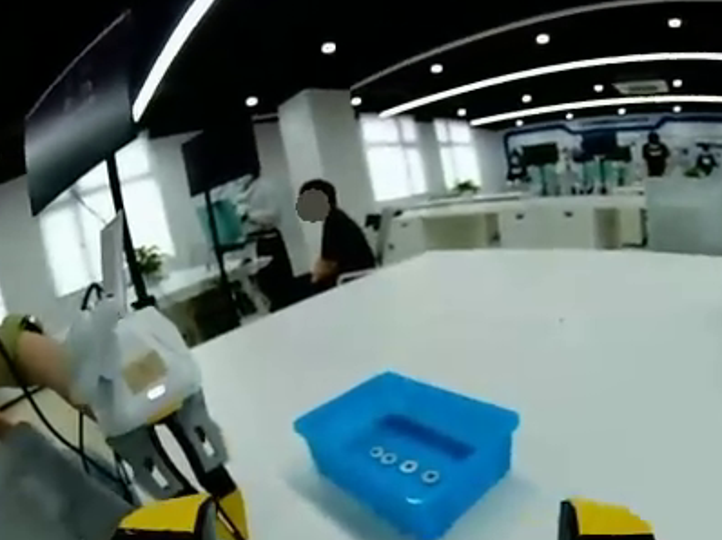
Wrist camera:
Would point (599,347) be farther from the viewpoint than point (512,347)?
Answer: no
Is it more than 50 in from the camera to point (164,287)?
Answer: yes
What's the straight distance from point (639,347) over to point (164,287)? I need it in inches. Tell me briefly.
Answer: Roughly 102 in in a straight line.
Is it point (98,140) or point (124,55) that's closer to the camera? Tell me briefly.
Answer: That's point (98,140).
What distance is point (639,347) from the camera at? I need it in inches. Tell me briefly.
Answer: It's roughly 16 in from the lens.
